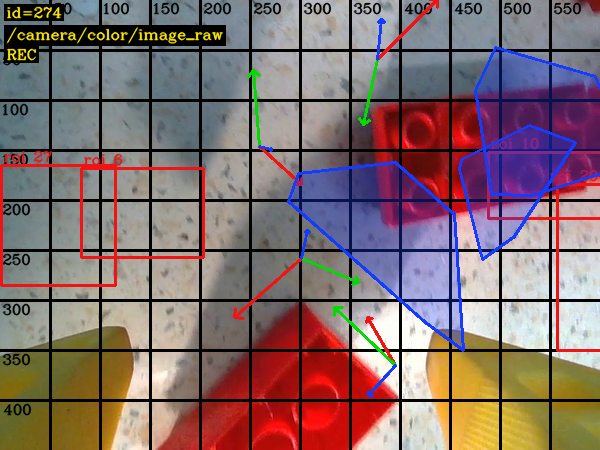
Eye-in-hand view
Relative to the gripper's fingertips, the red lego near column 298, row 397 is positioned 6 millimetres to the right, 21 millimetres down and 3 millimetres forward.
